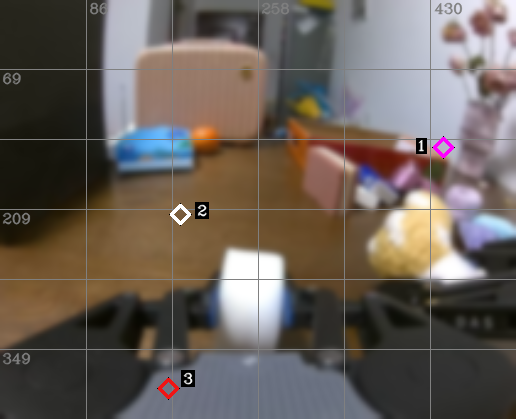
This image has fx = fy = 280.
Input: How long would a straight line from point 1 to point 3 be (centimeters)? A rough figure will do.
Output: approx. 143 centimetres
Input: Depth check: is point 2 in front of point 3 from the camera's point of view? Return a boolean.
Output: false
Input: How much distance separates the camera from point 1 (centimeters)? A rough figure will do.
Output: approx. 109 centimetres
